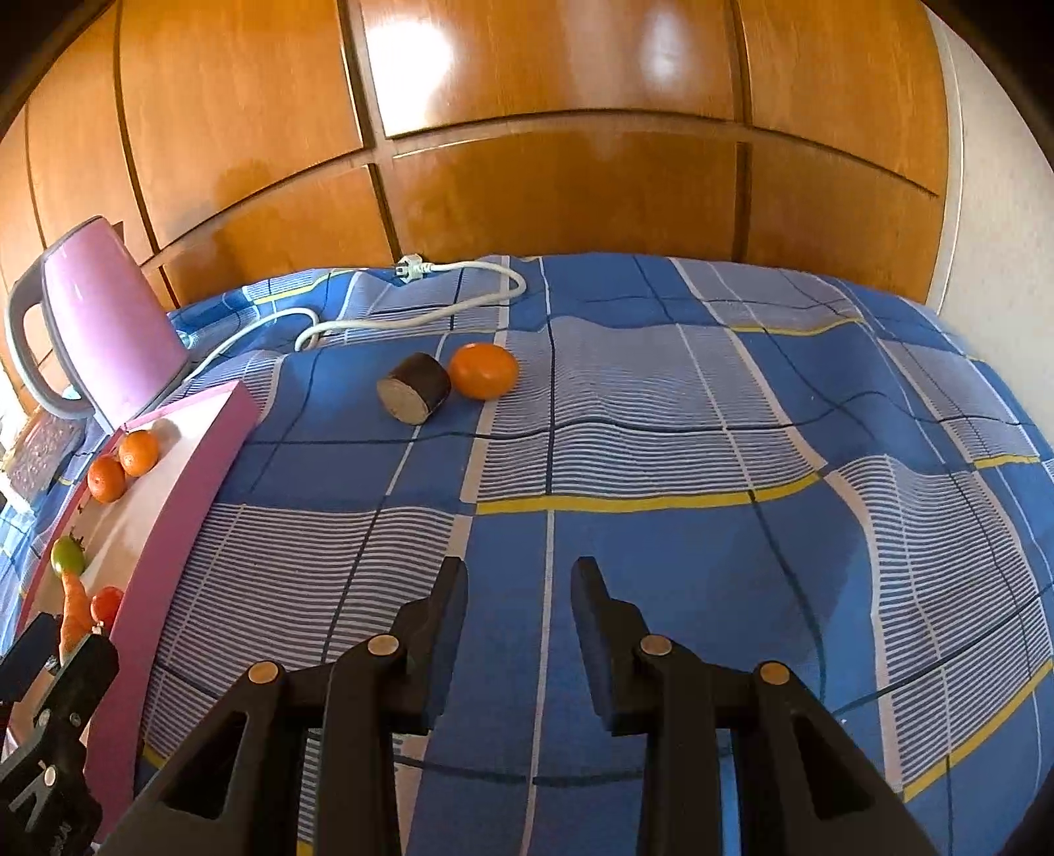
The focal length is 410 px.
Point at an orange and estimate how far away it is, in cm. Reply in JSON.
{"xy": [481, 369], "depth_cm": 22.2}
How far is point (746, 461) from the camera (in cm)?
17.7
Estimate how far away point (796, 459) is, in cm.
17.3
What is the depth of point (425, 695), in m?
0.07
